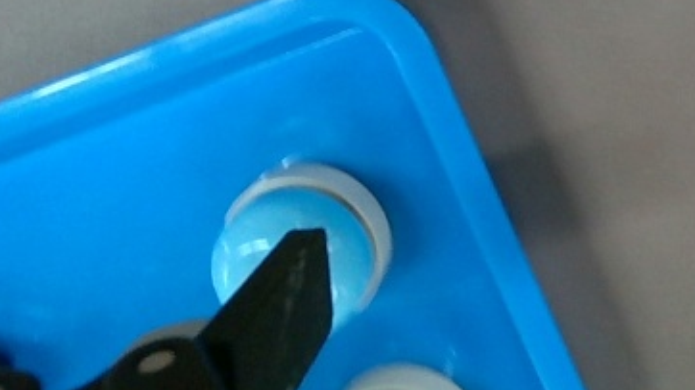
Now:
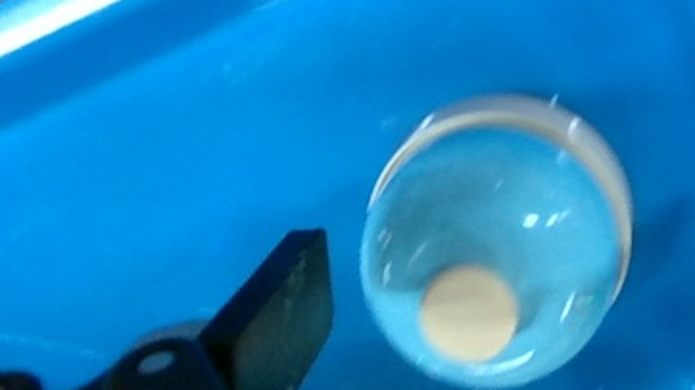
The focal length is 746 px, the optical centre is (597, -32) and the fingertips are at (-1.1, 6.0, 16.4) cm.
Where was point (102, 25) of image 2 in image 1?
[48, 122]
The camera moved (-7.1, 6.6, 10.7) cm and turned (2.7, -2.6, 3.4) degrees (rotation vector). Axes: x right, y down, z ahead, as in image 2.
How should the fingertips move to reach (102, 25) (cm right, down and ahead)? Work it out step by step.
Match in image 1: (48, 122)
Lens distortion: small
Corrected for the turn = (48, 122) rotated by (-2.7, 2.6, -3.4) degrees = (103, 184)
Shift in y = 184 - 25 = 159 px
Pixels from centre = 184 - (-32) = 216 px
Depth = (focal length * move down - pixels from centre * move ahead) / shift = (746 * 6.6 - 216 * 10.7) / 159 = (4923.6 - 2311.2) / 159 = 2612.4 / 159 = 16.4 cm
Right of the camera = (x - centre x) * depth / focal length = (102 - 597) * 16.4 / 746 = -10.9 cm
Down from the camera = (y - centre y) * depth / focal length = (25 - (-32)) * 16.4 / 746 = 1.3 cm
From the fingertips = (right, down, depth) - fingertips = (-10.9, 1.3, 16.4) - (-1.1, 6.0, 16.4) = (-9.8, -4.7, 0.0) cm
If I closed now, would that point be between the fingertips? no
